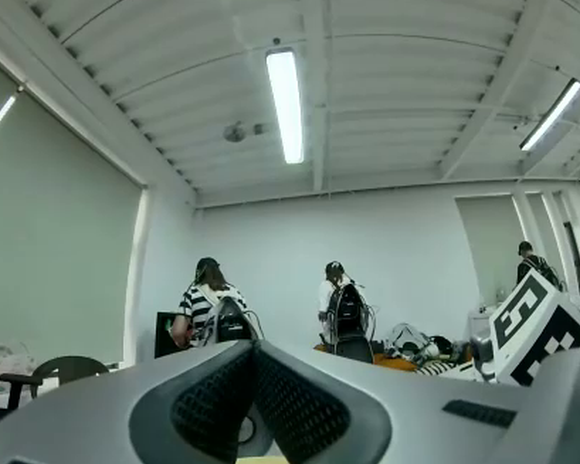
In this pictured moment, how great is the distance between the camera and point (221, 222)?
3560 mm

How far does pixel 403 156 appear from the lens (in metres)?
2.73

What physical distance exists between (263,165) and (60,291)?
272.4 cm

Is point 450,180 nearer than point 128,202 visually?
No

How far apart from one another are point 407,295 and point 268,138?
109.64 inches

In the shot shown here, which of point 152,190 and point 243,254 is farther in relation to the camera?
point 243,254

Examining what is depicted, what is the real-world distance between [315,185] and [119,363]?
11.347 feet

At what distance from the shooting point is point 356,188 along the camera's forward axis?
313.6 cm

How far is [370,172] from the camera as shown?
3.02 metres

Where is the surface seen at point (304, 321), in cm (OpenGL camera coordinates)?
(21.9, -123.8, -286.5)

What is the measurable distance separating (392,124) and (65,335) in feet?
13.11

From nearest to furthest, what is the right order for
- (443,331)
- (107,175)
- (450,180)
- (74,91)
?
(74,91) → (107,175) → (443,331) → (450,180)

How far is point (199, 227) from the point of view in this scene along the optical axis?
11.305 ft

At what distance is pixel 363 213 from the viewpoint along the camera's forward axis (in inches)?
132.13

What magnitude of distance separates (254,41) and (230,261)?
2857 millimetres

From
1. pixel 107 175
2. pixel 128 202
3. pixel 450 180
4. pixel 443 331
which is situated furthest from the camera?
pixel 450 180

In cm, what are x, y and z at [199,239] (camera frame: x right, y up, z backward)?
(-154.2, -11.7, -343.8)

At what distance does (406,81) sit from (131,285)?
3716 millimetres

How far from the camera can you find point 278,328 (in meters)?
2.85

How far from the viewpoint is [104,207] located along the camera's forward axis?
178.9 centimetres

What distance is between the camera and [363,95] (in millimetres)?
1936

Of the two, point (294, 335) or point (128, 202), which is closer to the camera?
point (128, 202)

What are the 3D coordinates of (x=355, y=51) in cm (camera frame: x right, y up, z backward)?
(60.3, 151.8, -152.9)
